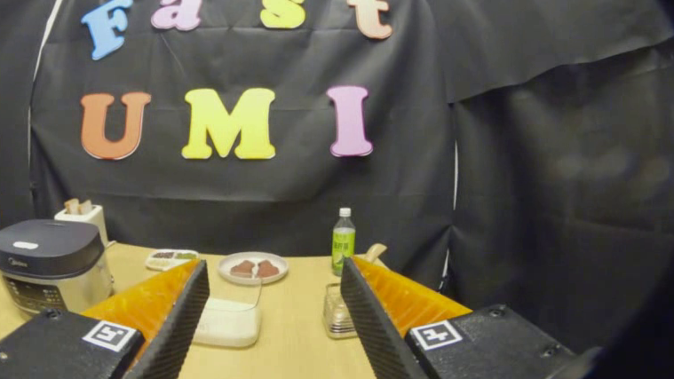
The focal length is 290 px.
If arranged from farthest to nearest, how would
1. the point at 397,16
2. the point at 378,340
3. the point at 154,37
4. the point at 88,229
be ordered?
the point at 397,16 → the point at 154,37 → the point at 88,229 → the point at 378,340

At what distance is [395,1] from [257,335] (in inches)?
62.70

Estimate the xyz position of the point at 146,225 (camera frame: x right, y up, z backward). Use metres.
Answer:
(-0.708, -0.184, -0.899)

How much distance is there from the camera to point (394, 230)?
1.12m

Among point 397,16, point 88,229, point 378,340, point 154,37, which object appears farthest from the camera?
point 397,16

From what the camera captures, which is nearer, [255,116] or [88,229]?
[88,229]

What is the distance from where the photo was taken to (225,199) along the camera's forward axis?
1001mm

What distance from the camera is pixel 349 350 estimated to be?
0.44 m

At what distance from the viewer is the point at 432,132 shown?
113.0cm

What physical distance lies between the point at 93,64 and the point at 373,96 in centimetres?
120.6

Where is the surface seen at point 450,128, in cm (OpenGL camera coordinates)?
(50.4, 27.6, -113.9)

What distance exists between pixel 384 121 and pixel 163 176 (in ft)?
2.96

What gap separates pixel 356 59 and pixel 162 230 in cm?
112.6

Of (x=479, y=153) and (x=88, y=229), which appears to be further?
(x=479, y=153)

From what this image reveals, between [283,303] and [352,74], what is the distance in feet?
3.24

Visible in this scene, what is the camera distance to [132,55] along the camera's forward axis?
0.82 meters

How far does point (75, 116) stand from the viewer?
0.73 meters

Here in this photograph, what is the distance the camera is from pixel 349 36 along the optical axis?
1.09 meters

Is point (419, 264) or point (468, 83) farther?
point (419, 264)

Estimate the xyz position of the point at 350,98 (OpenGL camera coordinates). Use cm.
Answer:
(6.4, 40.7, -108.1)

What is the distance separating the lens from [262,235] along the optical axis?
1.04 meters

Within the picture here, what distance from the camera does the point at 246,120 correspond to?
3.354 ft

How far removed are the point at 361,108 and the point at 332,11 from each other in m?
0.57
